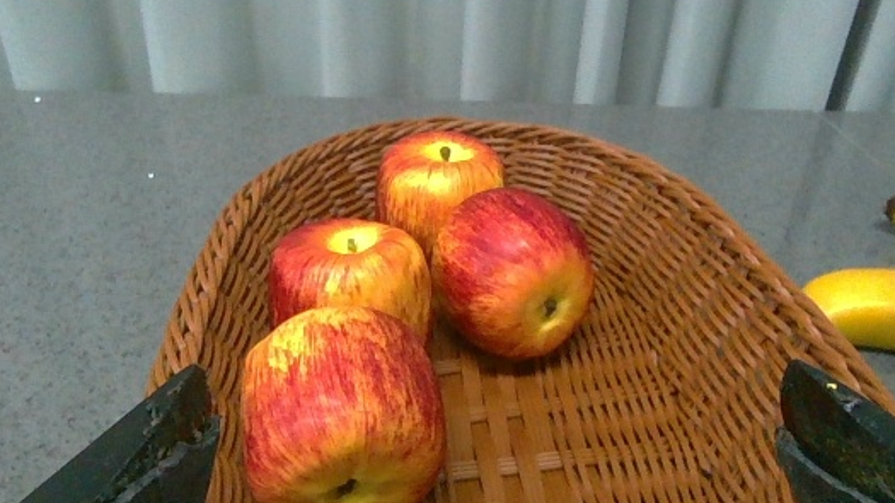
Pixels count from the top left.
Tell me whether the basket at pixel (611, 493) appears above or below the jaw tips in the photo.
below
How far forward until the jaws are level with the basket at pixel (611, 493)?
9.0 cm
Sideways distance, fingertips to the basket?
right: 6.1 cm
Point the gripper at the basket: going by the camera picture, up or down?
down
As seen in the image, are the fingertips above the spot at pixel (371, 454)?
yes
